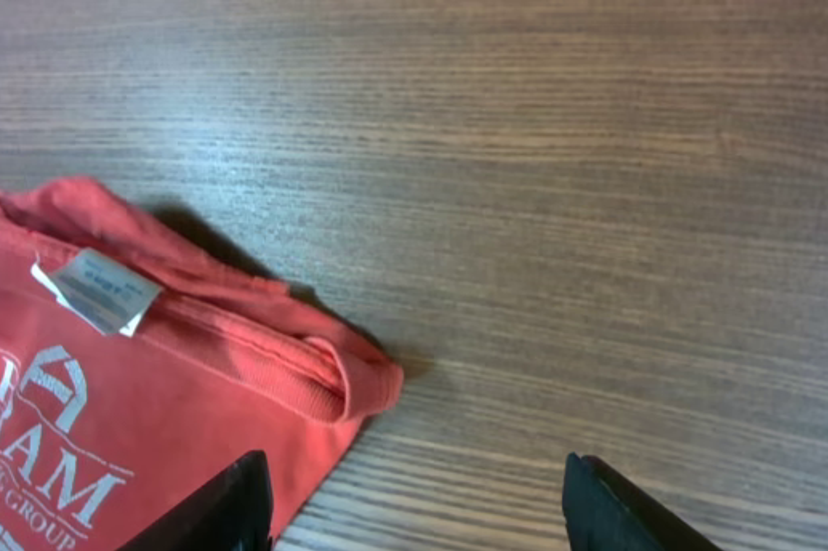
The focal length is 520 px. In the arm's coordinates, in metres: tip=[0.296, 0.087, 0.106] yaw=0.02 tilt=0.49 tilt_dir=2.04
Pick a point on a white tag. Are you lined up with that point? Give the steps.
White tag: pixel (101, 290)
Going straight down, the gripper lands at: (496, 377)
Gap right in the picture ≈ -0.143 m
Gap up in the picture ≈ 0.033 m
Picture right, in the arm's axes = (cos(yaw), sin(yaw)) = (cos(0.02), sin(0.02)) = (1.000, 0.020)
Picture up, in the arm's axes = (-sin(yaw), cos(yaw)) = (-0.020, 1.000)
Move = gap right × picture right + gap up × picture up = -0.143 × (1.000, 0.020) + 0.033 × (-0.020, 1.000) = (-0.144, 0.030) m
Goal = tip + move = (0.296, 0.087) + (-0.144, 0.030) = (0.152, 0.117) m
Distance to move = √((-0.144)² + 0.030²) = 0.147 m
Lined up (within 0.02 m)? 0.147 ≥ 0.02, so no
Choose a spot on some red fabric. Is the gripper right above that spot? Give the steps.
Red fabric: pixel (244, 374)
Going straight down, the gripper lands at: (496, 377)
Gap right in the picture ≈ -0.102 m
Gap up in the picture ≈ -0.001 m
Picture right, in the arm's axes = (cos(yaw), sin(yaw)) = (cos(0.02), sin(0.02)) = (1.000, 0.020)
Picture up, in the arm's axes = (-sin(yaw), cos(yaw)) = (-0.020, 1.000)
Move = gap right × picture right + gap up × picture up = -0.102 × (1.000, 0.020) + (-0.001) × (-0.020, 1.000) = (-0.102, -0.003) m
Goal = tip + move = (0.296, 0.087) + (-0.102, -0.003) = (0.194, 0.084) m
Distance to move = √((-0.102)² + (-0.003)²) = 0.102 m
Lined up (within 0.02 m)? 0.102 ≥ 0.02, so no
